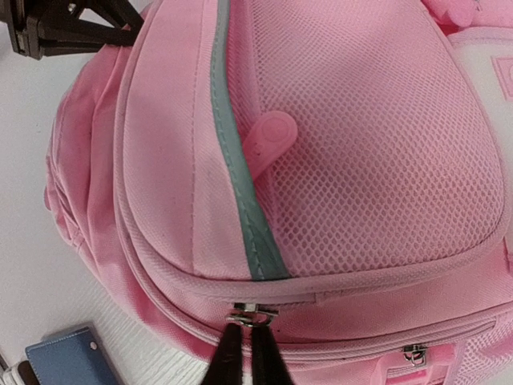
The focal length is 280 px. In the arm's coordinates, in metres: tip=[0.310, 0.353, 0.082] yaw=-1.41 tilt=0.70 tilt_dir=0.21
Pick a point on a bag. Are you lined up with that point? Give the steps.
Bag: at (353, 144)
Spot straight below the gripper: (256, 331)
Error right in the image: about 0.038 m
Error up in the image: about 0.069 m
Image right, in the arm's axes = (cos(yaw), sin(yaw)) = (cos(-1.41), sin(-1.41)) = (0.160, -0.987)
Image up, in the arm's axes = (-sin(yaw), cos(yaw)) = (0.987, 0.160)
Move = error right * image right + error up * image up = 0.038 * (0.160, -0.987) + 0.069 * (0.987, 0.160) = (0.074, -0.026) m
Target = tip + move = (0.310, 0.353) + (0.074, -0.026) = (0.384, 0.327) m
Length of the move = sqrt(0.074^2 + (-0.026)^2) = 0.078 m
Lined up (within 0.02 m)? 0.078 >= 0.02, so no
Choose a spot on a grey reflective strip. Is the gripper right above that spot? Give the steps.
Grey reflective strip: at (240, 184)
Spot straight below the gripper: (256, 331)
Error right in the image: about -0.005 m
Error up in the image: about 0.052 m
Image right, in the arm's axes = (cos(yaw), sin(yaw)) = (cos(-1.41), sin(-1.41)) = (0.160, -0.987)
Image up, in the arm's axes = (-sin(yaw), cos(yaw)) = (0.987, 0.160)
Move = error right * image right + error up * image up = -0.005 * (0.160, -0.987) + 0.052 * (0.987, 0.160) = (0.051, 0.013) m
Target = tip + move = (0.310, 0.353) + (0.051, 0.013) = (0.361, 0.366) m
Length of the move = sqrt(0.051^2 + 0.013^2) = 0.053 m
Lined up (within 0.02 m)? 0.053 >= 0.02, so no
